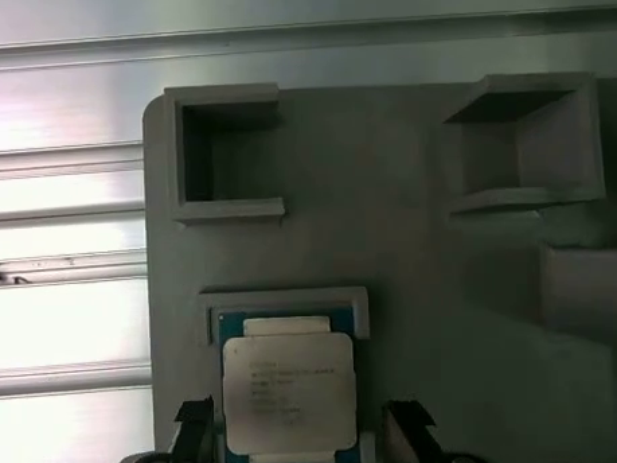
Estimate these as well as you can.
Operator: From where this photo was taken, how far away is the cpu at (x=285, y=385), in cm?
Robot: About 17.5 cm.
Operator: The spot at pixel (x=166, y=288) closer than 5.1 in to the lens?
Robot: No.
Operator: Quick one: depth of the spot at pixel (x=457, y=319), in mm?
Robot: About 196 mm.
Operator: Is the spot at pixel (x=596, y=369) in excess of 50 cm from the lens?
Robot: No.
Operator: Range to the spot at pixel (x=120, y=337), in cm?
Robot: About 19.0 cm.
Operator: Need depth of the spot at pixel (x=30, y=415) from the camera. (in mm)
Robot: About 187 mm.
